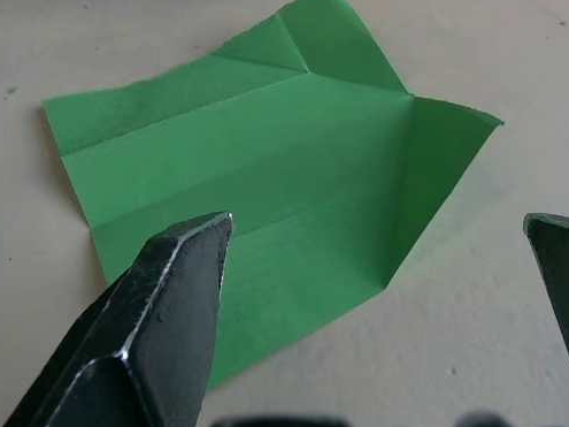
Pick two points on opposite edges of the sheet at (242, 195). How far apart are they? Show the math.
Real size ~ 14.3 cm
Endpoints: (99, 257), (454, 104)
Size in pixels = sqrt((454 - 99)**2 + (257 - 104)**2) = 387 px
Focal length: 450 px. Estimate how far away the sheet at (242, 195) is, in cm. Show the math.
Distance from the camera = focal length * real size / size in pixels = 450 * 14.3 / 387 = 16.6 cm
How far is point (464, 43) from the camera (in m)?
0.210
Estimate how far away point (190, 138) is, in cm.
17.6
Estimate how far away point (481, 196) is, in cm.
15.8
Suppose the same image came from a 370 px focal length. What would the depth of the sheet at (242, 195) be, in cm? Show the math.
Distance from the camera = focal length * real size / size in pixels = 370 * 14.3 / 387 = 13.7 cm
